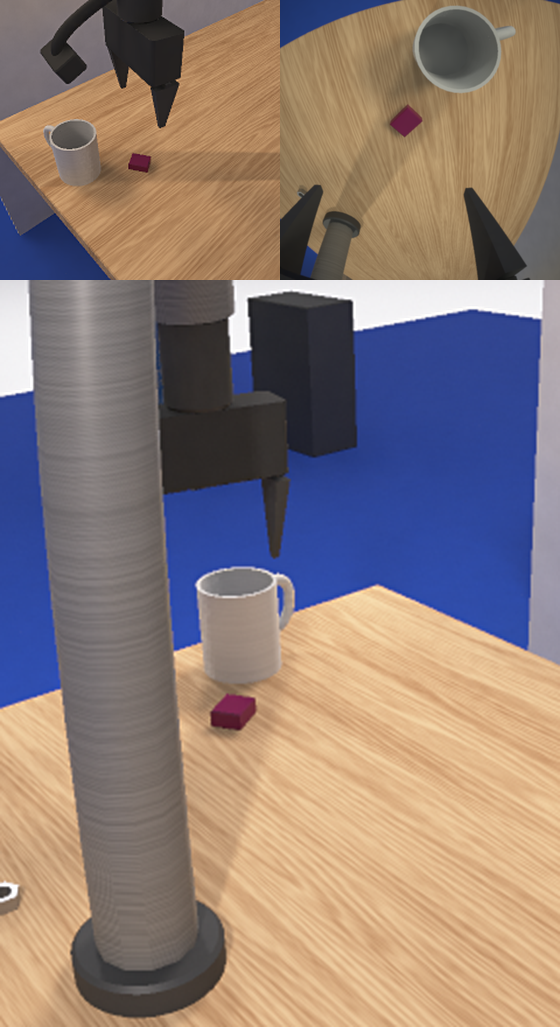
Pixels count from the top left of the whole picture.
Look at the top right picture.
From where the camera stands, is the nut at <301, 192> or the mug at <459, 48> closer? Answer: the mug
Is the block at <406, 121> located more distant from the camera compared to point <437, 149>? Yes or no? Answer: no
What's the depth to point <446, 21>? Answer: 15.4 centimetres
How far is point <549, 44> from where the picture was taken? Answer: 18.1 centimetres
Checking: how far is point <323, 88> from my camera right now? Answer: 20.1 centimetres
